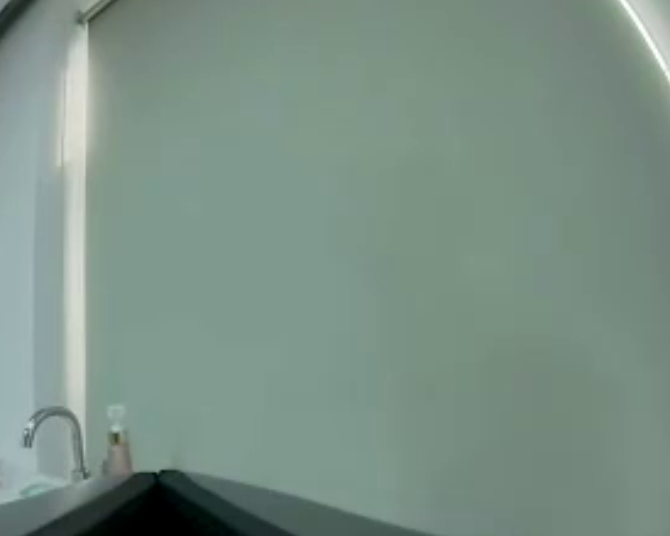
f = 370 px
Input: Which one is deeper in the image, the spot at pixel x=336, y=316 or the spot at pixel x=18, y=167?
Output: The spot at pixel x=18, y=167
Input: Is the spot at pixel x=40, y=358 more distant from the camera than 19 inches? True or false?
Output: True
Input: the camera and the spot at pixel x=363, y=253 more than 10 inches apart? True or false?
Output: True
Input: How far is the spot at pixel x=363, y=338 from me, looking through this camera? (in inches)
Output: 29 inches
